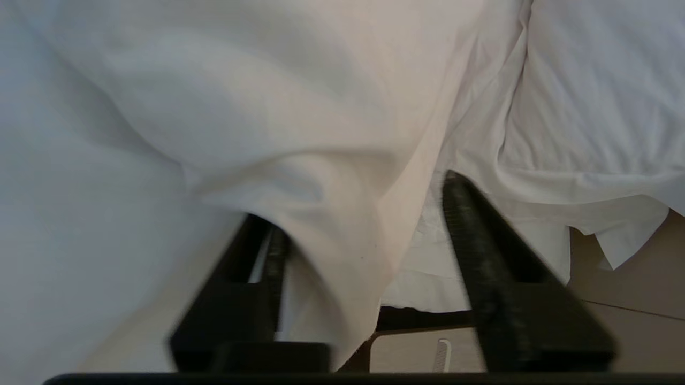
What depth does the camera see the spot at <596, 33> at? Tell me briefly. I'd say 336 mm.
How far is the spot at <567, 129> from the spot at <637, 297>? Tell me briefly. Straight line: 427 mm.
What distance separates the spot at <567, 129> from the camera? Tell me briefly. It's 349 mm away.
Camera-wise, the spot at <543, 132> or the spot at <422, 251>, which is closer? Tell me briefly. The spot at <543, 132> is in front.
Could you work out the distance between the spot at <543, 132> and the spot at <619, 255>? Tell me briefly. Straight line: 373 mm.
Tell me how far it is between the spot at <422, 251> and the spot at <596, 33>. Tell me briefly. 288 mm or so.
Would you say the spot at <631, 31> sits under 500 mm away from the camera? yes
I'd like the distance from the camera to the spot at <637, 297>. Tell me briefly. I'd estimate 577 mm.
